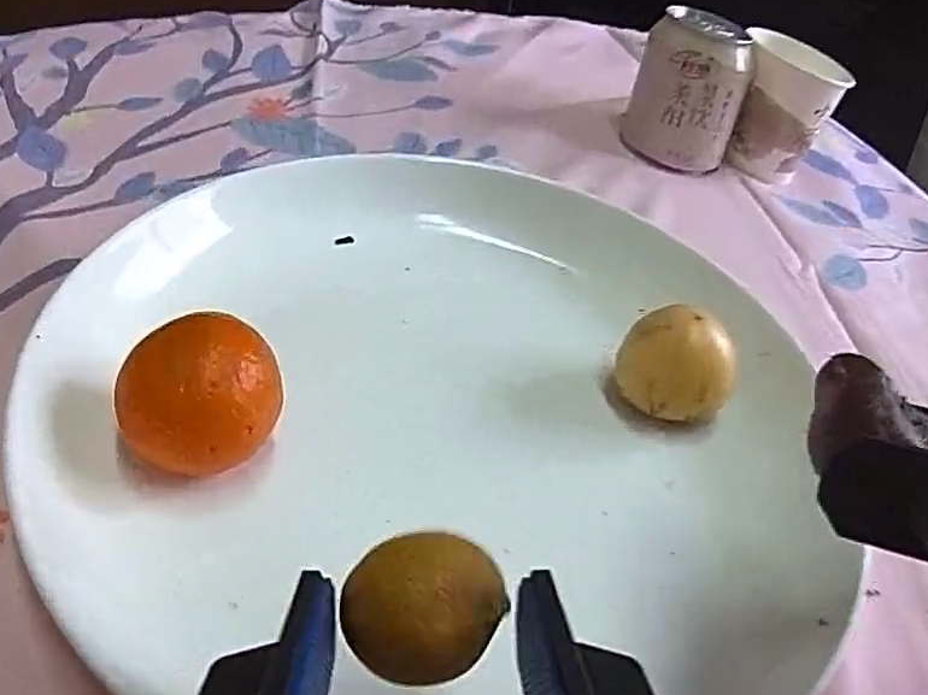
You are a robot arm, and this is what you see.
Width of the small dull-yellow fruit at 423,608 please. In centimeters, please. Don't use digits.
Three centimetres
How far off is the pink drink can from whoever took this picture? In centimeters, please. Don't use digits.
Thirty-seven centimetres
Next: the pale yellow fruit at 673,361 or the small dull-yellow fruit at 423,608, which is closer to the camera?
The small dull-yellow fruit
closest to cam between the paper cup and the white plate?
The white plate
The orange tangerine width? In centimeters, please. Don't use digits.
Five centimetres
